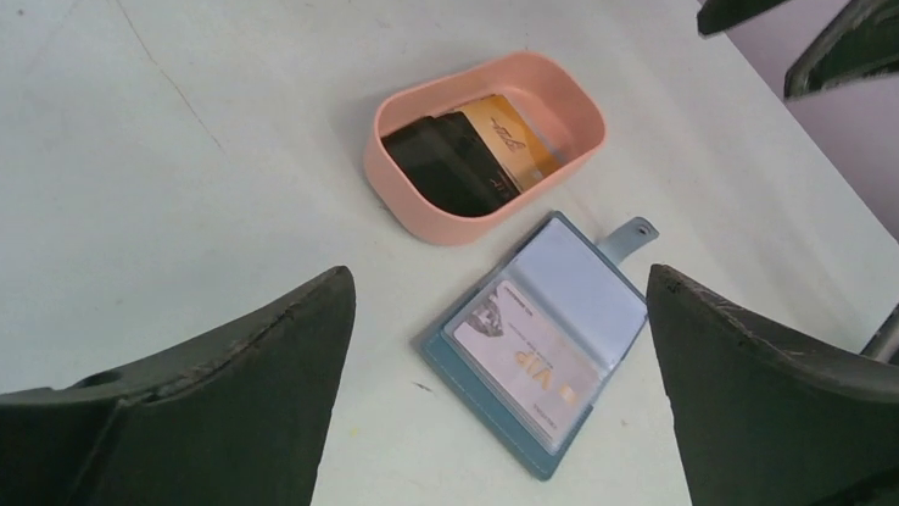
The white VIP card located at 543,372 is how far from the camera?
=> 31.4 cm.
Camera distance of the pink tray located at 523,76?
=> 43.1 cm.
